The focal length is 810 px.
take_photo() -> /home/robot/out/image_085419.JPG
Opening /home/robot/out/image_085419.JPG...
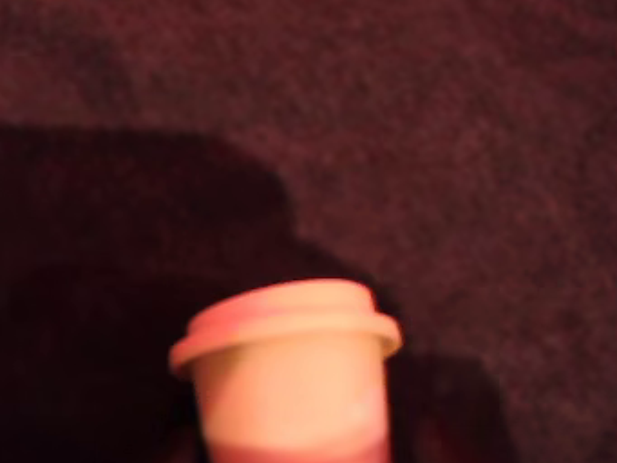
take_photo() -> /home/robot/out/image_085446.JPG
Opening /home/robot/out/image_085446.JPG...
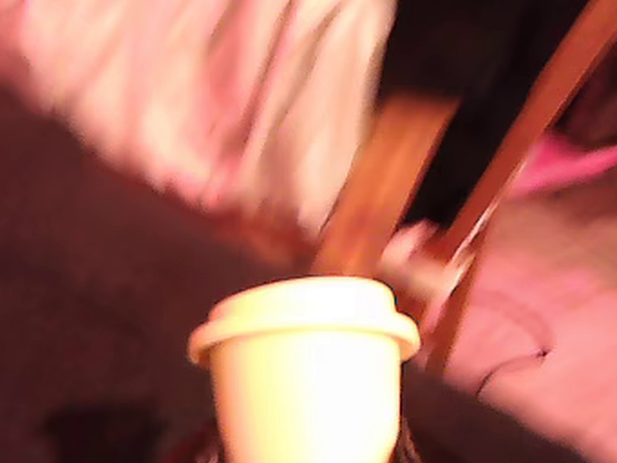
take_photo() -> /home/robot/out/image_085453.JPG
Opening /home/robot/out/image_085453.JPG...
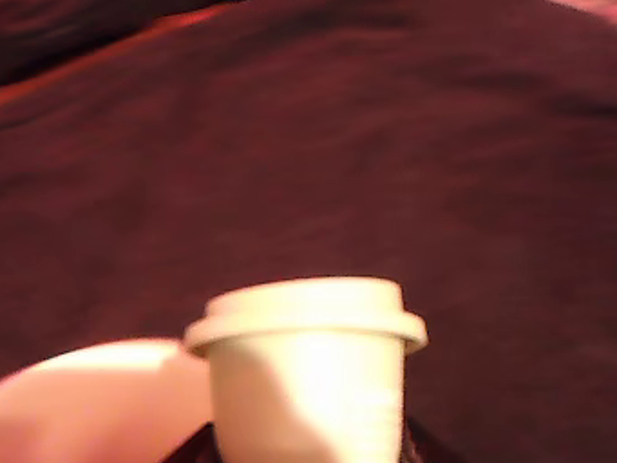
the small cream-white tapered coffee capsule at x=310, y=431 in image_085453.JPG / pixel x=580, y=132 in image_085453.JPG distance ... 27 cm
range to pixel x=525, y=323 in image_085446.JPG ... 163 cm
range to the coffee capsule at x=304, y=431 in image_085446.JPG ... 10 cm
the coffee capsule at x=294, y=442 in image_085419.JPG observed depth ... 11 cm
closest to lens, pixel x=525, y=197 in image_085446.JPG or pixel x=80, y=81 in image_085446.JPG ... Pixel x=80, y=81 in image_085446.JPG
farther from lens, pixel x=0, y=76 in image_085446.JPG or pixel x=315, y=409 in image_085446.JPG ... Pixel x=0, y=76 in image_085446.JPG
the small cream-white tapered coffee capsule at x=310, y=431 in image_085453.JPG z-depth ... 10 cm
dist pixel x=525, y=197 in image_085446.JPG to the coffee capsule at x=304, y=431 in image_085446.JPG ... 198 cm
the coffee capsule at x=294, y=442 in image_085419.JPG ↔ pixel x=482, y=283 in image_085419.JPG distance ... 7 cm
